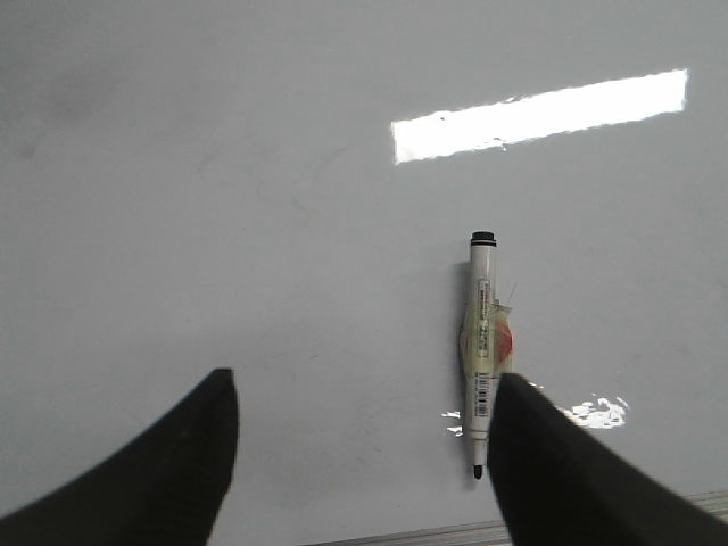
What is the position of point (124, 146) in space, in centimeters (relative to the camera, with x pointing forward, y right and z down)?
(38.6, -16.4, -7.1)

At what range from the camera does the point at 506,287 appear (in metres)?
0.35

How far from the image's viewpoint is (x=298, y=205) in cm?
37.0

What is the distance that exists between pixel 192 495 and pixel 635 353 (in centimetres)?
31.3

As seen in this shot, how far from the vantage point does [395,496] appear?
1.069ft

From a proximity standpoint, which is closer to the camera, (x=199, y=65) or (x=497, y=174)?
(x=497, y=174)

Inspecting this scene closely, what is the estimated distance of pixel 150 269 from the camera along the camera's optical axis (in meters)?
0.36

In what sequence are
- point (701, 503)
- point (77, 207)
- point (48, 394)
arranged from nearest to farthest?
point (701, 503)
point (48, 394)
point (77, 207)

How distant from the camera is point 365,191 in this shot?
0.37 meters

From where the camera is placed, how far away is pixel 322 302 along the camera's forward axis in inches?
13.94

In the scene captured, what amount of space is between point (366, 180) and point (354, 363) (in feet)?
0.39

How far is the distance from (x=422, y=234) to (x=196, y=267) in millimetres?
148

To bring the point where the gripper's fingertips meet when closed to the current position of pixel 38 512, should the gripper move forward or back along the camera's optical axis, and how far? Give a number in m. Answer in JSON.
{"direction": "back", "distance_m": 0.051}

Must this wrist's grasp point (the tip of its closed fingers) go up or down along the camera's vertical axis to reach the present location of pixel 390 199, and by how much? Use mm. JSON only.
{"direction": "up", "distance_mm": 66}

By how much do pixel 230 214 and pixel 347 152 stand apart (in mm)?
88

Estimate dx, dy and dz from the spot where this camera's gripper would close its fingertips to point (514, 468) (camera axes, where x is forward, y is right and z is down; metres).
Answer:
(-0.015, 0.027, 0.006)

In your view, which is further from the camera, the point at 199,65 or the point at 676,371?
the point at 199,65

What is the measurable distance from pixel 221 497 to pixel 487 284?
9.42 inches

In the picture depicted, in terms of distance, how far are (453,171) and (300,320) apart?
13.9 centimetres

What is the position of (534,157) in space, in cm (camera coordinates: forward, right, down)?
(36.9, 11.1, -6.1)

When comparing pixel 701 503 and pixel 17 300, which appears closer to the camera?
pixel 701 503

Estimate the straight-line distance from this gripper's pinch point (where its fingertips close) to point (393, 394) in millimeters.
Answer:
230

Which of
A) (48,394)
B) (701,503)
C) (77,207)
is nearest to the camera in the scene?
(701,503)

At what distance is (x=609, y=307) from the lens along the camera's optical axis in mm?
345

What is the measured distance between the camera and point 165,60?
1.311 feet

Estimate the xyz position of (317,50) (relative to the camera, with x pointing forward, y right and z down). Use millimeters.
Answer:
(395, -33, -140)

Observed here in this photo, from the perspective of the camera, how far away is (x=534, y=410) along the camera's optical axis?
96mm
